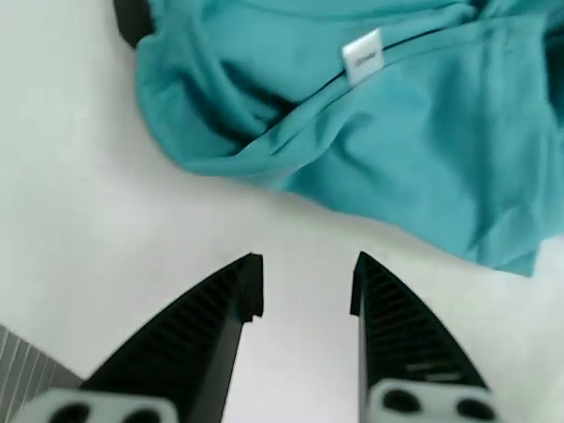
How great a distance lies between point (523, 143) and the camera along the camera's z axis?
0.454 feet

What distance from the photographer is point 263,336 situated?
0.21 metres

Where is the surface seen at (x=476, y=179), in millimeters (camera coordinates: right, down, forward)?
(68, -11, 148)

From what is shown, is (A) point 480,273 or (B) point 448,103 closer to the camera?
(B) point 448,103

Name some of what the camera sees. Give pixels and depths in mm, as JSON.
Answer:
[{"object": "teal shirt", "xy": [377, 123], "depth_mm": 146}]

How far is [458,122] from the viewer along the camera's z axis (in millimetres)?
144

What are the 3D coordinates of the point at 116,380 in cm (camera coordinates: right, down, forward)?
(-3.2, 3.3, 8.4)

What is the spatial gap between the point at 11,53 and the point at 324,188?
0.659 ft

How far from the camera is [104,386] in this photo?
0.08 metres

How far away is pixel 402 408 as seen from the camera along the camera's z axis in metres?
0.08

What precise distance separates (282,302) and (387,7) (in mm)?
138

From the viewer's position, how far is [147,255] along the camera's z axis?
9.02 inches

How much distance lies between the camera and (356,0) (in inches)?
5.31

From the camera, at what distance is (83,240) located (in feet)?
0.79

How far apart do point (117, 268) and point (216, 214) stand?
6.9 cm

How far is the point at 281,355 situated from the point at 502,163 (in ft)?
0.45

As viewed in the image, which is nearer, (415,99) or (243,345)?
(415,99)

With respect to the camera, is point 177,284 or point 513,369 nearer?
point 513,369
